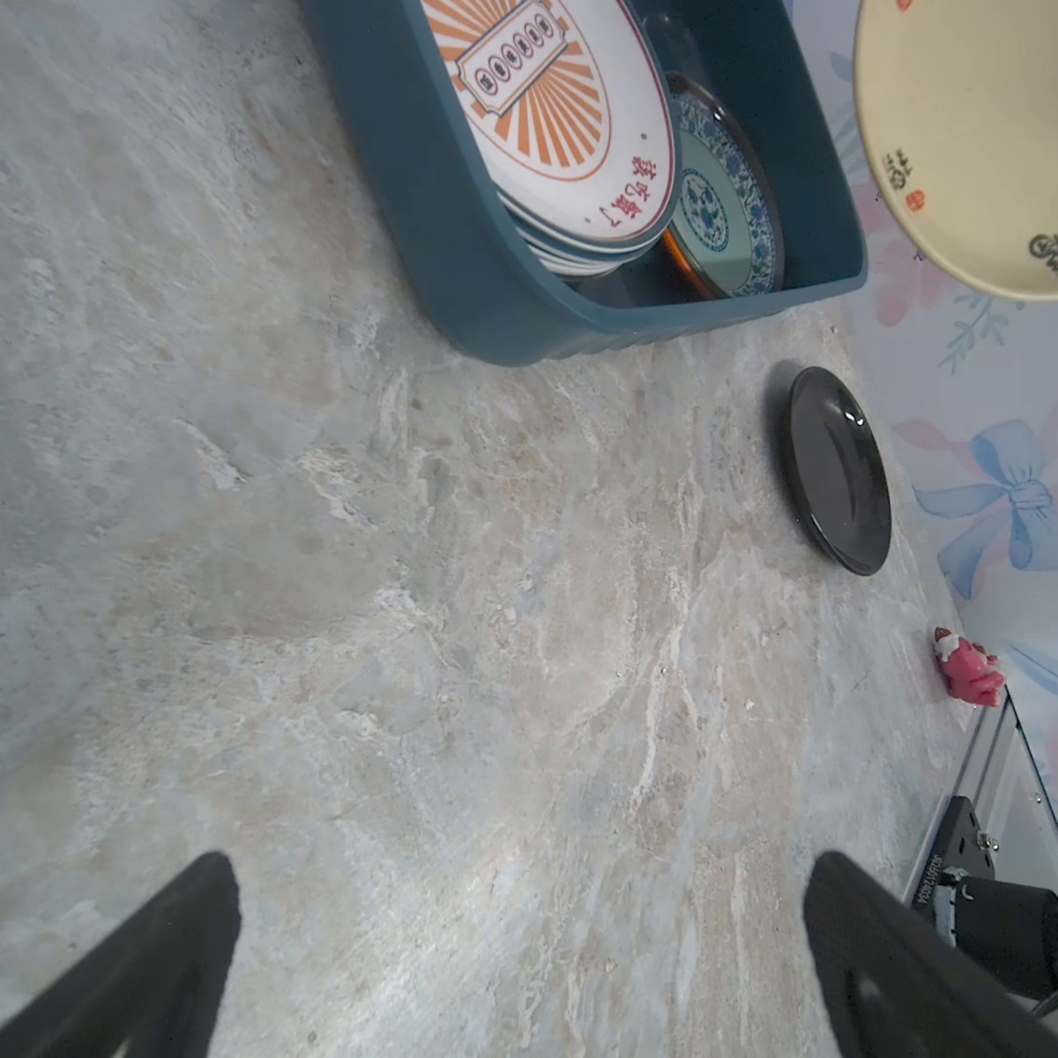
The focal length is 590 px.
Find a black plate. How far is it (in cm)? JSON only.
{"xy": [839, 466], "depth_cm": 45.7}
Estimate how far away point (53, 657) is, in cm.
15.4
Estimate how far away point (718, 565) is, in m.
0.345
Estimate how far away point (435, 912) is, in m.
0.201
